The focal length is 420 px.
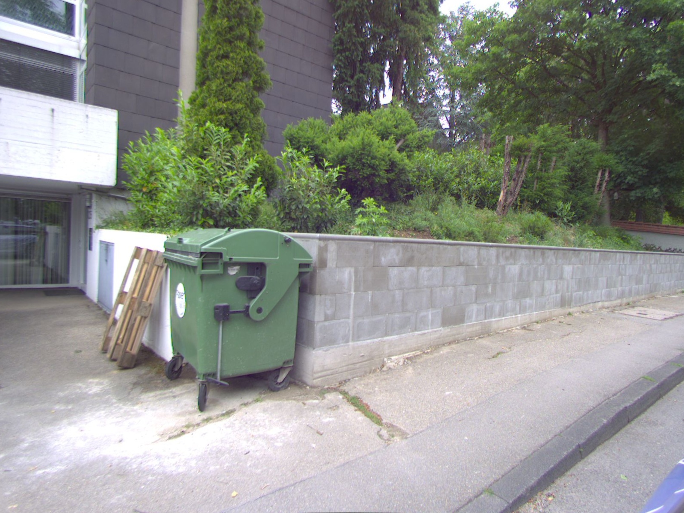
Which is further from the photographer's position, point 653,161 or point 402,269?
point 653,161

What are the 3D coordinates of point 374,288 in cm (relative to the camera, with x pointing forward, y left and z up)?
(449, -34, -33)

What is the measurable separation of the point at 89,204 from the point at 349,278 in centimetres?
648

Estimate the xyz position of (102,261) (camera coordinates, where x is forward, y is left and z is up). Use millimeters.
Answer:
(7509, 4164, -84)

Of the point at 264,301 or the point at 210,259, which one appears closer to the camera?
the point at 210,259

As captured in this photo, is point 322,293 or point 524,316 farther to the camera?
point 524,316

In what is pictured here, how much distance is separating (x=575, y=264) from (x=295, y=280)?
6141 mm

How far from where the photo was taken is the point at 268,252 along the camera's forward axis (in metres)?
3.58

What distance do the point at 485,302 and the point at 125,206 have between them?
271 inches

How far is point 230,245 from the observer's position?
3.39 metres

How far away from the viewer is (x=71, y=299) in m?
8.05

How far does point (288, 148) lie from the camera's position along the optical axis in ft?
18.6

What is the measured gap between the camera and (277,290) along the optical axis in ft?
12.0

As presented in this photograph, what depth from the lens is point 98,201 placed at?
8105 mm

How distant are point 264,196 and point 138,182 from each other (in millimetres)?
2839

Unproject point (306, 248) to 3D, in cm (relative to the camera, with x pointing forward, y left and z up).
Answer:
(382, 31, 7)

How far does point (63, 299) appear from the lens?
26.3 feet

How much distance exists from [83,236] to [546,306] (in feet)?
31.1

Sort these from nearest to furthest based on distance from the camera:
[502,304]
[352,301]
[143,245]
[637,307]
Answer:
[352,301] → [143,245] → [502,304] → [637,307]

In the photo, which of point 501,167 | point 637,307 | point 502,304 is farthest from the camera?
point 501,167

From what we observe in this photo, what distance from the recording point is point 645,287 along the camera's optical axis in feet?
34.4

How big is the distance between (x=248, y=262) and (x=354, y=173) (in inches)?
154

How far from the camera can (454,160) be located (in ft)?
39.2
